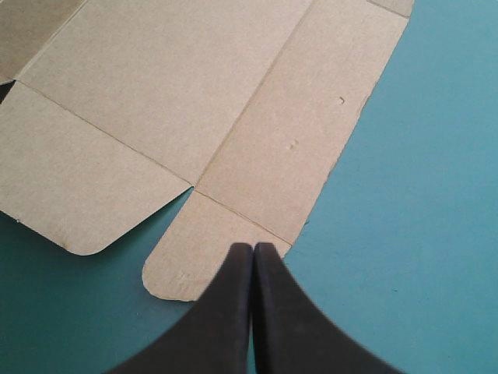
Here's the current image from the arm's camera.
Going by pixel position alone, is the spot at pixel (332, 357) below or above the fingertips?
below

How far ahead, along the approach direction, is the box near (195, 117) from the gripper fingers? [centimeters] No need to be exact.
24 centimeters

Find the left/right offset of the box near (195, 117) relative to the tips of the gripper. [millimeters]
left 49 millimeters

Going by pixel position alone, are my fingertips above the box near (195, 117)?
no

